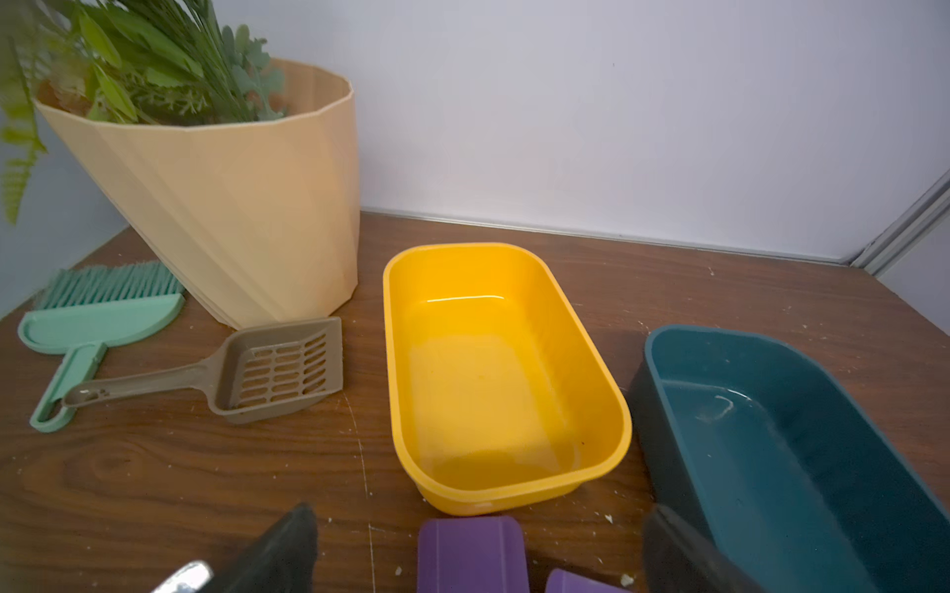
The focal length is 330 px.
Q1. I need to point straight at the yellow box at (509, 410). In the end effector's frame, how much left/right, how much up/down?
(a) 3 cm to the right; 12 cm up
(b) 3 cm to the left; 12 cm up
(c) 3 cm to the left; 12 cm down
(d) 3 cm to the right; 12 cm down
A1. d

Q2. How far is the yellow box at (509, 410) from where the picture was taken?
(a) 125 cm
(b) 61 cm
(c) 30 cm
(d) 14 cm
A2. c

